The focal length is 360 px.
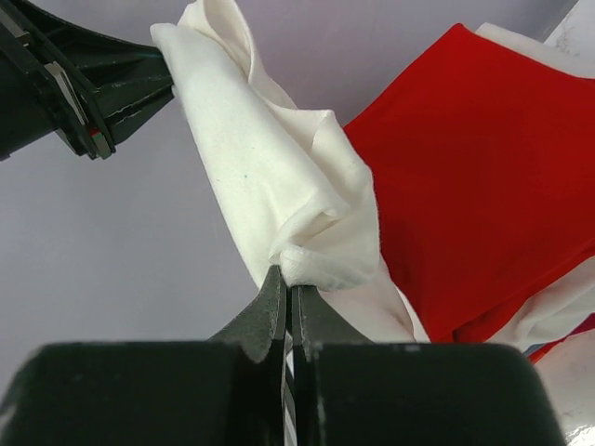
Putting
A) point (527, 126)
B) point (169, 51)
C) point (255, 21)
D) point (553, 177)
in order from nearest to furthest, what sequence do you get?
point (169, 51) → point (553, 177) → point (527, 126) → point (255, 21)

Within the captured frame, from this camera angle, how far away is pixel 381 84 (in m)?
0.466

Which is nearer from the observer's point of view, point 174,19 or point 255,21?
point 174,19

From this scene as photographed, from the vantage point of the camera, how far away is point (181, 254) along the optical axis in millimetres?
496

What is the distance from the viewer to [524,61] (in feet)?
0.949

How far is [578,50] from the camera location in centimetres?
41.0

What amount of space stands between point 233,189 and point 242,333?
10.7 centimetres

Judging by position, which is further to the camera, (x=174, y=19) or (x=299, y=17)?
(x=299, y=17)

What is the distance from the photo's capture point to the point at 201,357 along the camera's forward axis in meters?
0.033

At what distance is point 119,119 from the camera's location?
242 mm

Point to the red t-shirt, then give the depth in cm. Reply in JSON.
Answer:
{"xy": [474, 167], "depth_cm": 28.1}

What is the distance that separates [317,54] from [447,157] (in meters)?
0.212

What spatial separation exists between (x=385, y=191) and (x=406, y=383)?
11.92 inches

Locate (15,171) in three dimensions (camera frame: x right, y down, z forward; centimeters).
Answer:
(-29.1, -5.5, 37.2)

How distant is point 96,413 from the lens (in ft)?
0.099

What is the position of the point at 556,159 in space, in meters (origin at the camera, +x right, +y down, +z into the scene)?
(0.177, -0.044, 0.244)

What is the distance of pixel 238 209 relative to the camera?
0.575 feet

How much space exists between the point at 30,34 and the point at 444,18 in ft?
1.447
